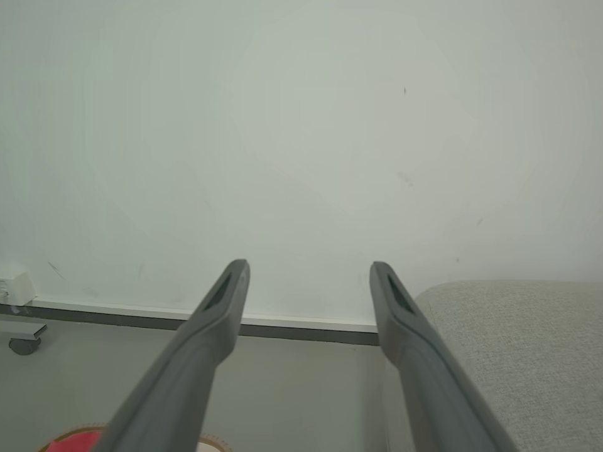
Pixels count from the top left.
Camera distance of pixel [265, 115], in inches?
24.1 inches or so.

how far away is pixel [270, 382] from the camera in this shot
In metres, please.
About 0.683 metres.

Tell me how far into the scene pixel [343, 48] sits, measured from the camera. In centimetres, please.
Around 55.1 centimetres.

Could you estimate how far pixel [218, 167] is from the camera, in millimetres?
About 664 millimetres from the camera.

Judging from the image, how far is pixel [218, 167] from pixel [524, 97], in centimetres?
Approximately 59.3 centimetres.

